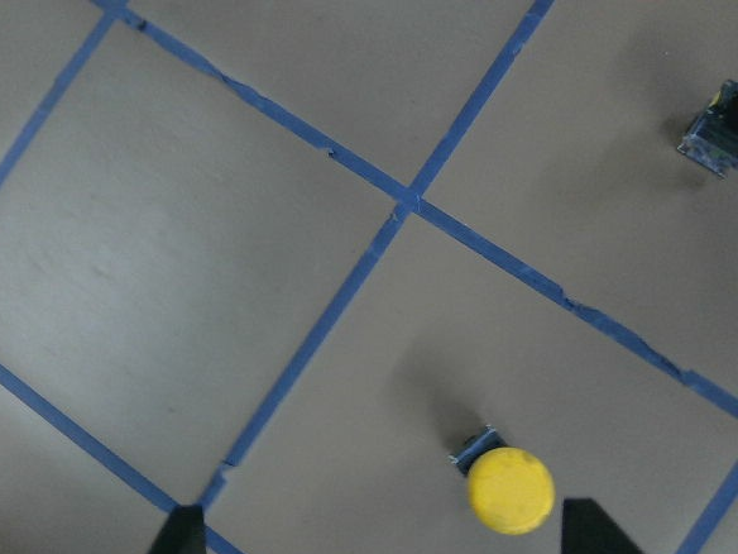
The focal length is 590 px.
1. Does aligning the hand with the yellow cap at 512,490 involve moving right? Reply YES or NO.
YES.
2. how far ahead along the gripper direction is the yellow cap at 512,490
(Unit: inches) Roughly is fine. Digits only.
5
